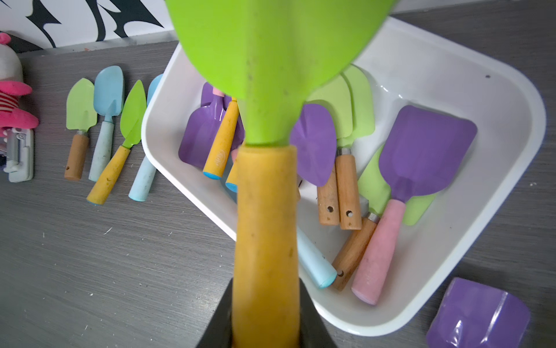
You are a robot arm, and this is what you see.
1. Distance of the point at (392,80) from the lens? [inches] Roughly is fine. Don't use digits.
Nine inches
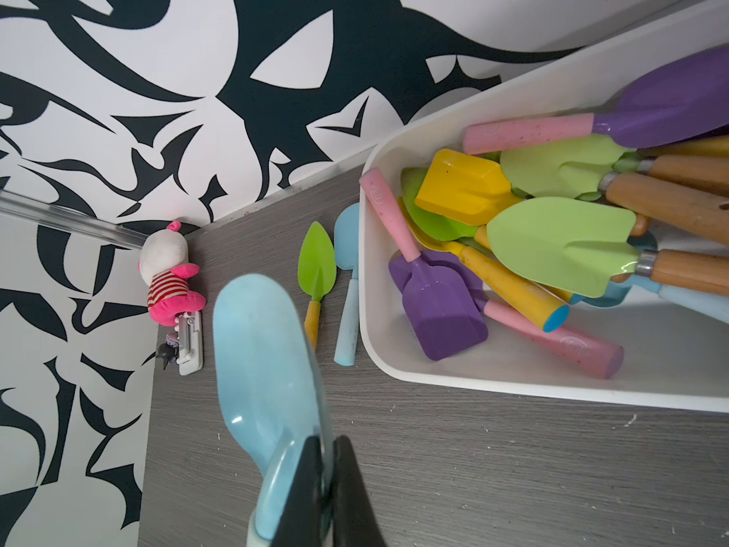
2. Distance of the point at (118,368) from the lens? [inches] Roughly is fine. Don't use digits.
Twenty-five inches
